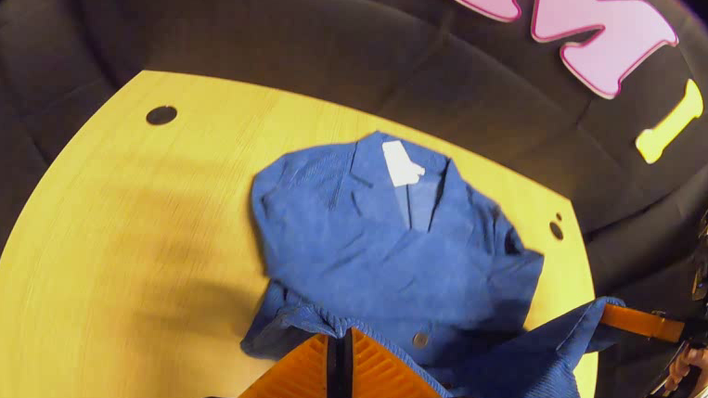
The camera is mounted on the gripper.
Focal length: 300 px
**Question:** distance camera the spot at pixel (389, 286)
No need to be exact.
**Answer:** 35 cm

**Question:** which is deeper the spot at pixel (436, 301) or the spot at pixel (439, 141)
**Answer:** the spot at pixel (439, 141)

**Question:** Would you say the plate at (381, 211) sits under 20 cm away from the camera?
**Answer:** There isn't a plate in this view.

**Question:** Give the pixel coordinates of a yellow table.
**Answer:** (116, 264)

